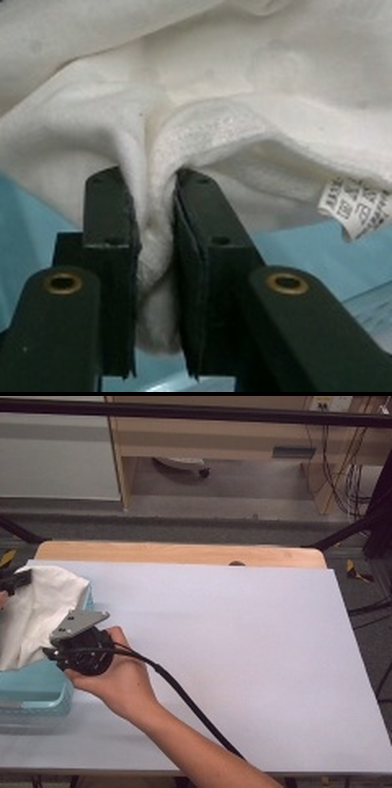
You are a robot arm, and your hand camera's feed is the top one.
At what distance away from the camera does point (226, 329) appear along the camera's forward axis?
0.080m

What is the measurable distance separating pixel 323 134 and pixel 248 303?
0.059m

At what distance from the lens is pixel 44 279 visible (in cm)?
6.9

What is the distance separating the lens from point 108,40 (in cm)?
11.9

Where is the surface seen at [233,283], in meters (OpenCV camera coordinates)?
(0.006, 0.014, 0.079)

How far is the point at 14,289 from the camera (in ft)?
0.792

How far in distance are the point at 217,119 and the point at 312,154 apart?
0.022 meters

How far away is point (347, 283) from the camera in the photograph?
27.8cm

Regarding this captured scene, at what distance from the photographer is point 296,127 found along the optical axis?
0.119 meters

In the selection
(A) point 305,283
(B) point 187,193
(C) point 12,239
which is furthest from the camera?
(C) point 12,239

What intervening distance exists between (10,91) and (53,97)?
0.018 m

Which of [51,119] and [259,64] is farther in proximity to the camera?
[259,64]

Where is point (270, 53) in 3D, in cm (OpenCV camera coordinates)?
(1.9, -3.7, 12.8)

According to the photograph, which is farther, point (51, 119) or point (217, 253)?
point (51, 119)

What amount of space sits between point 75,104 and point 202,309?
0.187 ft

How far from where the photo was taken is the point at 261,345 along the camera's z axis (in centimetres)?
6.8

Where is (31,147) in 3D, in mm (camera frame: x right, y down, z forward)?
(-40, -12, 112)

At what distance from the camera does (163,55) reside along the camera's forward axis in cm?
12.9

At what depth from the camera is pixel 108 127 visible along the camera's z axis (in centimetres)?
10.0

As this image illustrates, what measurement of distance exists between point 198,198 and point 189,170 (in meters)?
0.017

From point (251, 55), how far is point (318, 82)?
0.018 meters

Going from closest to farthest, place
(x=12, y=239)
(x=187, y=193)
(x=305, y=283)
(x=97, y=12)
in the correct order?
(x=305, y=283), (x=187, y=193), (x=97, y=12), (x=12, y=239)

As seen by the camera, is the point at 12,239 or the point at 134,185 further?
the point at 12,239
